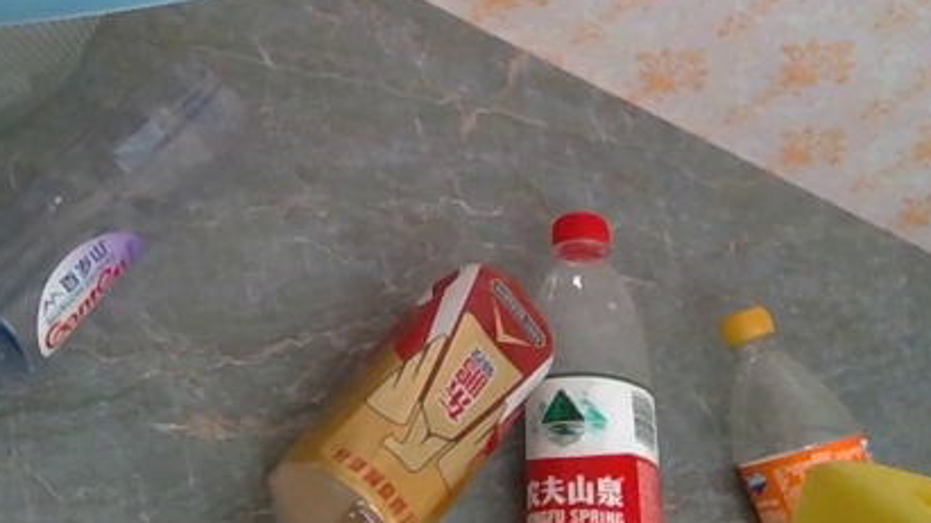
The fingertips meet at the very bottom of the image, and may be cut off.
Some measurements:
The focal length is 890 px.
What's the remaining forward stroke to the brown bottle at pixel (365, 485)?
18.5 centimetres
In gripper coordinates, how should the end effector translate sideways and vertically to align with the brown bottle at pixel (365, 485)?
right: 0.7 centimetres, down: 18.4 centimetres
